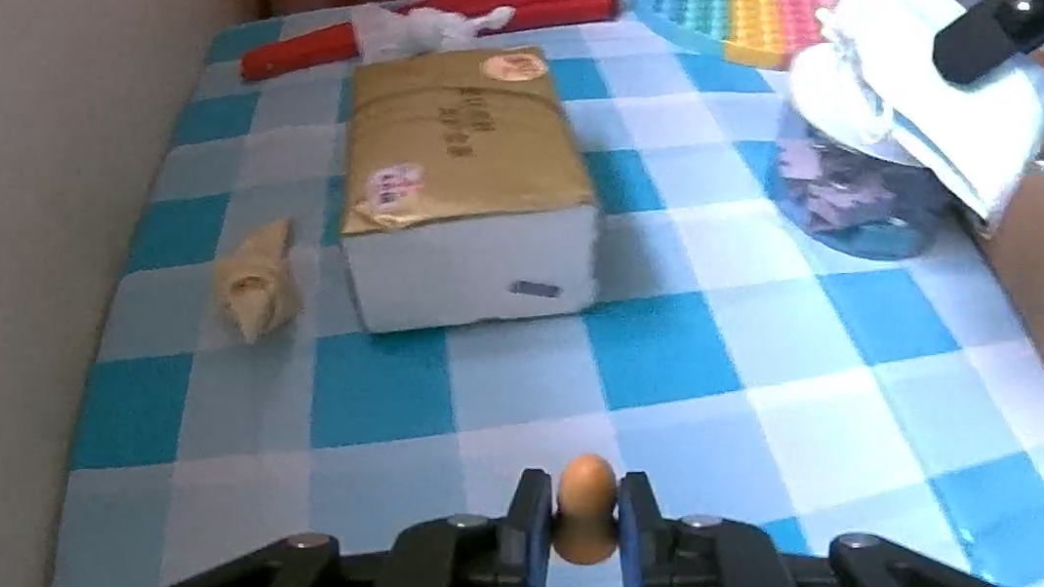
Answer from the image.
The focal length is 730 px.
Direction check: does moving the cardboard box @ (467, 217) to the rainbow pop-it disc mean going left or right in the image? Answer: right
quick one: in the image, would the rainbow pop-it disc go down or up to get to the cardboard box @ (467, 217)? Answer: down
In this wrist-camera image, is the rainbow pop-it disc closer to the camera than the cardboard box @ (467, 217) or farther from it? Answer: farther
Hey, can you tell me if the cardboard box @ (467, 217) is wider than 5cm? Answer: Yes.
